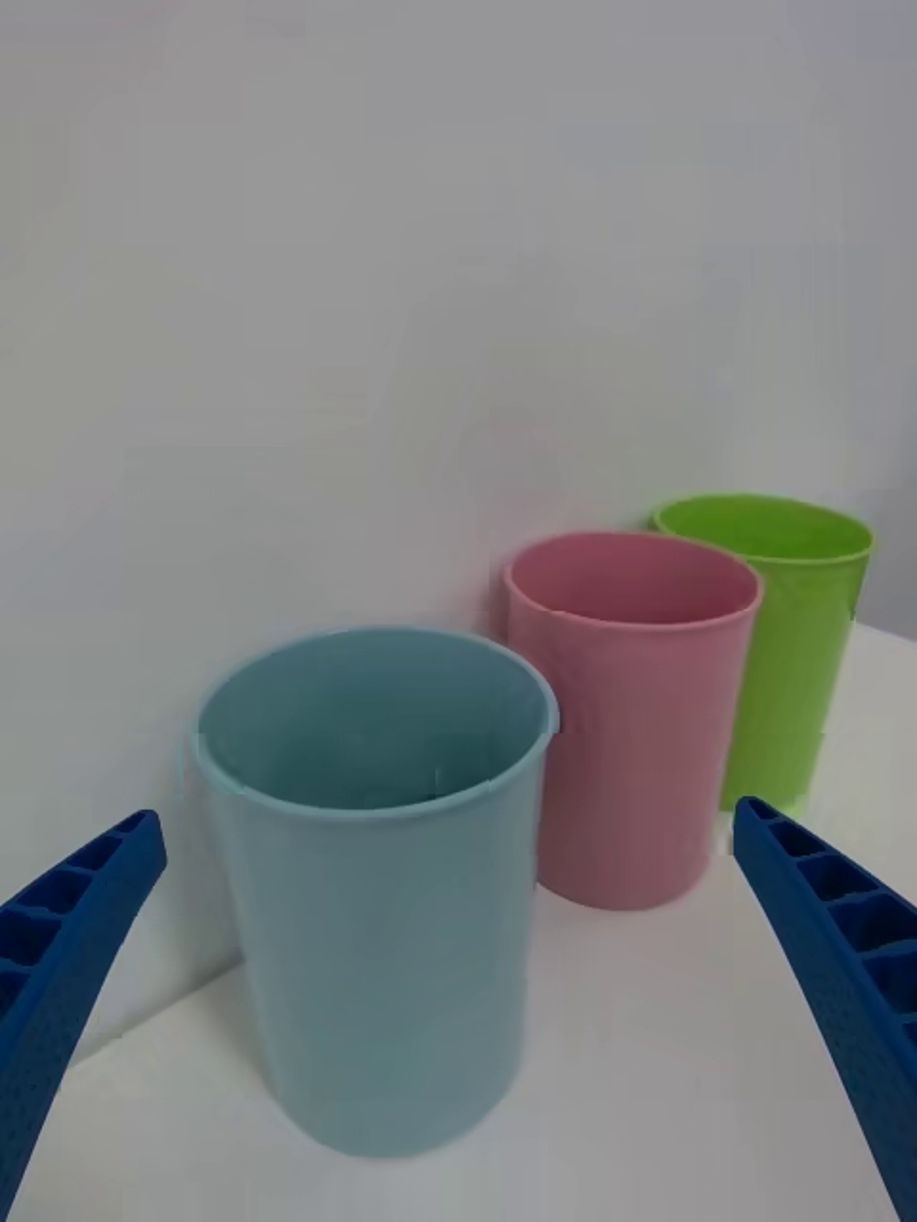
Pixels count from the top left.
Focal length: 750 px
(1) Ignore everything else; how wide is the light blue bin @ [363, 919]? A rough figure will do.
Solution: ~143mm.
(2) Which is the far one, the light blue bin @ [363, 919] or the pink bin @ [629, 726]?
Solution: The pink bin.
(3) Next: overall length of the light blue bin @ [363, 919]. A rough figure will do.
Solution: ~266mm.
